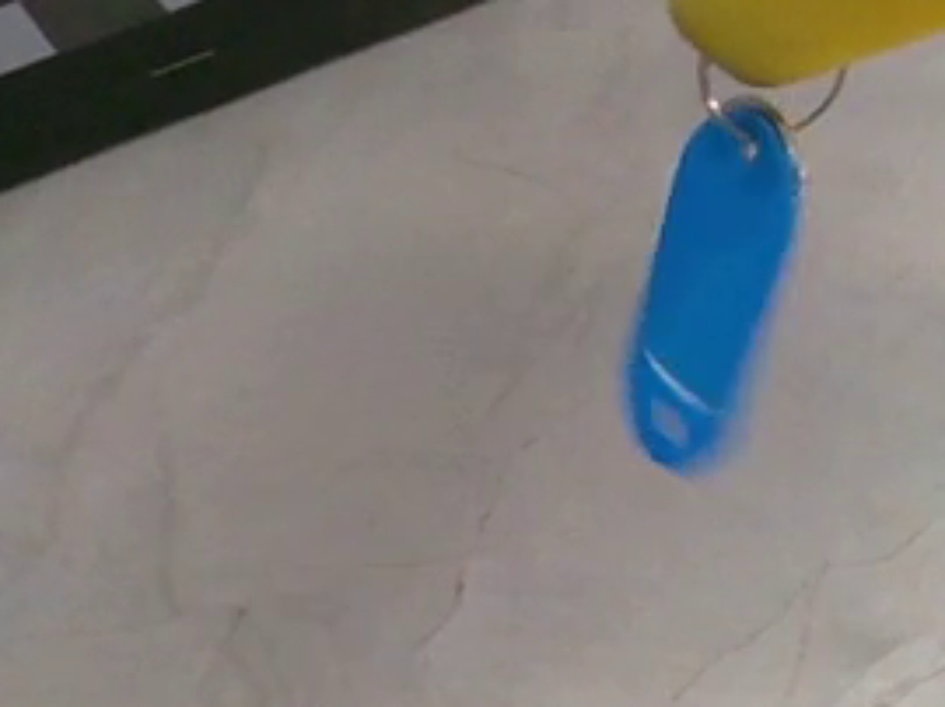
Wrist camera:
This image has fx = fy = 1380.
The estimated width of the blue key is 16 mm.
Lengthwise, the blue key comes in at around 48 mm.
